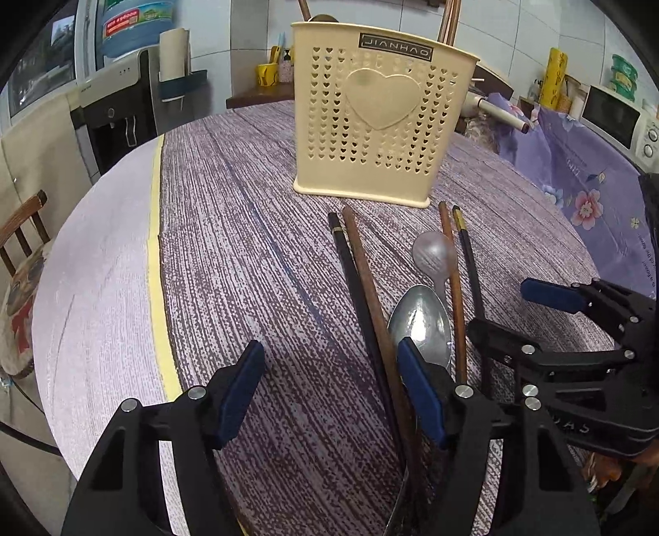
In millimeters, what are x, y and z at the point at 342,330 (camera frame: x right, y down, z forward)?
(7, 29, 136)

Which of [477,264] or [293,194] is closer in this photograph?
[477,264]

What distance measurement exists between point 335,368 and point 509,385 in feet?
0.356

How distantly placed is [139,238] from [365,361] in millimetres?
206

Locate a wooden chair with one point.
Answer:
[24, 214]

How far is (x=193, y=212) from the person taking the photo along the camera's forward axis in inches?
7.67

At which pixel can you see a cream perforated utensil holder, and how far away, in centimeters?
(371,120), 16.4 centimeters

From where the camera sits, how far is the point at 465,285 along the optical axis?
0.542 feet

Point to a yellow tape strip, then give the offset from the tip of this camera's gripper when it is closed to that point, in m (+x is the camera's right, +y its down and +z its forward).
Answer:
(154,264), offset (-0.130, -0.044, 0.024)

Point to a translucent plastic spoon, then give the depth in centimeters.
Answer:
(433, 256), 16.4 centimeters

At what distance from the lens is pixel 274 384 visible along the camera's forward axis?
113 millimetres

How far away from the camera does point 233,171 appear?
9.72 inches

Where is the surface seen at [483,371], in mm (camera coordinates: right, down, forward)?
(90, 56, 121)

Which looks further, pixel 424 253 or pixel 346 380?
pixel 424 253

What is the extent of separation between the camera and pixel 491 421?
0.053m

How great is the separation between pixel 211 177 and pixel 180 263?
0.424 ft

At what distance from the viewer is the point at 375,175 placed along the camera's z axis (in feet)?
0.670

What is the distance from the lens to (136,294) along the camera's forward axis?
0.447 ft

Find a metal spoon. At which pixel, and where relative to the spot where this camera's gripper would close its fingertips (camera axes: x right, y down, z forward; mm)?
[420,326], offset (45, -10, -12)

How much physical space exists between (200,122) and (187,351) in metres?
0.487

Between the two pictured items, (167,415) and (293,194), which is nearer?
(167,415)

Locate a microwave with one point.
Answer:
(618, 120)

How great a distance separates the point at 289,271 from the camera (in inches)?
6.33
